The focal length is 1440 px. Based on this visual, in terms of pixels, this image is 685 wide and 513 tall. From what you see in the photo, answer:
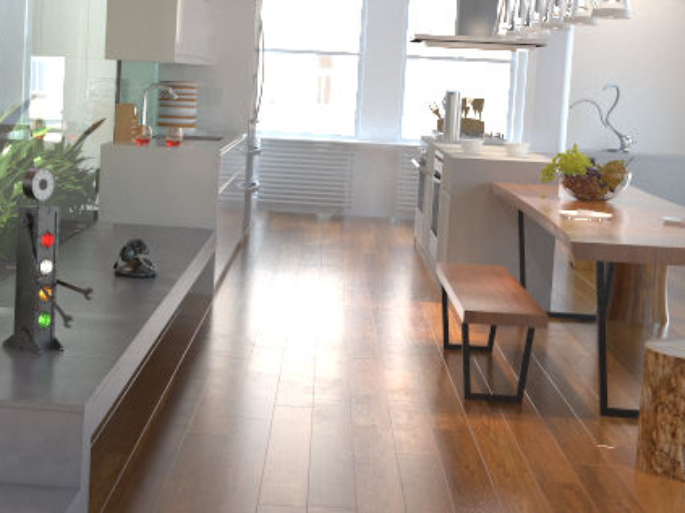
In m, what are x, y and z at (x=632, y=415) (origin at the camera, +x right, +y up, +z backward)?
(1.10, -0.61, -5.70)

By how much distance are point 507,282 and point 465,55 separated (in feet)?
22.6

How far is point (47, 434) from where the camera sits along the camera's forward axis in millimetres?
3694

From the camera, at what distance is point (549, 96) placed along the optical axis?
42.3 ft

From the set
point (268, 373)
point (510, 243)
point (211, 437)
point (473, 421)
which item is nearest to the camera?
point (211, 437)

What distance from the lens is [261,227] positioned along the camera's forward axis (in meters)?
11.7

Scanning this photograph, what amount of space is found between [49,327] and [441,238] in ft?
14.9

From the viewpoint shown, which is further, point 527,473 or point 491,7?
point 491,7

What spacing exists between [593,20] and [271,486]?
3060mm

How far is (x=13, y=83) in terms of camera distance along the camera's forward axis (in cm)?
565

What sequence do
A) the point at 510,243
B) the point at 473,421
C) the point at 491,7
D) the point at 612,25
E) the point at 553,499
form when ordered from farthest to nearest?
1. the point at 612,25
2. the point at 491,7
3. the point at 510,243
4. the point at 473,421
5. the point at 553,499

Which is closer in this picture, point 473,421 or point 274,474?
point 274,474

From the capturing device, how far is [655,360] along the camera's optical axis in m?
4.91

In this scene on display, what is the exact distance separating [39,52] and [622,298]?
3.59 m

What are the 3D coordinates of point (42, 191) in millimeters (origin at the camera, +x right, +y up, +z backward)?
(-910, 196, -4302)

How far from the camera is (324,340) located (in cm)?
687

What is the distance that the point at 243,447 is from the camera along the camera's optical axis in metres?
4.83

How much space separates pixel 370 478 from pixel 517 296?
5.46 feet

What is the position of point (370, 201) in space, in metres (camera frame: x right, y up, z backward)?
(0.24, 0.50, -13.08)

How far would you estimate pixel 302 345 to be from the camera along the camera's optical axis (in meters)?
6.71

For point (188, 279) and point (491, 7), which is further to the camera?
point (491, 7)

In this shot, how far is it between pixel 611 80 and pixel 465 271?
6.13 meters

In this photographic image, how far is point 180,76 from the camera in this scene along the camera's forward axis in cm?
1035
